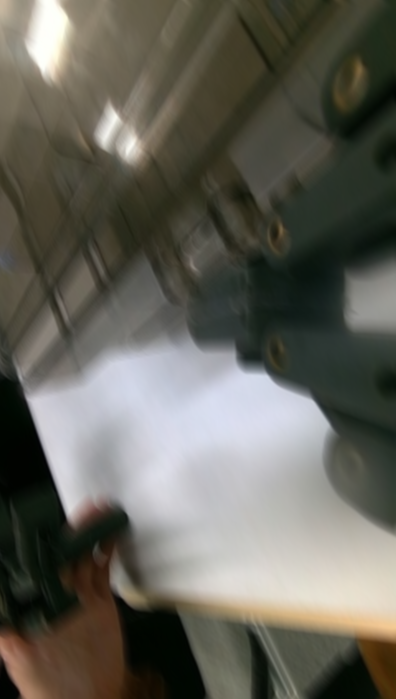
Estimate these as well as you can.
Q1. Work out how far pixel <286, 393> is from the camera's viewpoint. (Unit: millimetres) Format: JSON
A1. {"result_mm": 185}

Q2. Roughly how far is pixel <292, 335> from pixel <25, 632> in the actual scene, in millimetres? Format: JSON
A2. {"result_mm": 255}

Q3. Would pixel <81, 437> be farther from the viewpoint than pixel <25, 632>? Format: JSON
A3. {"result": true}

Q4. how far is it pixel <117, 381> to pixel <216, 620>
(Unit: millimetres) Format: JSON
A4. {"result_mm": 1511}

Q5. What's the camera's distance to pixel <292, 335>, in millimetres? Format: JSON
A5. {"result_mm": 66}

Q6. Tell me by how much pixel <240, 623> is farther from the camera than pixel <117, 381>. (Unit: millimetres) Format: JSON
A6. {"result_mm": 1007}

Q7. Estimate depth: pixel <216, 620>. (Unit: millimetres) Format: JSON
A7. {"result_mm": 1387}

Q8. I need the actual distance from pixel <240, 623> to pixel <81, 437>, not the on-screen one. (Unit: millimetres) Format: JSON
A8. {"result_mm": 1341}

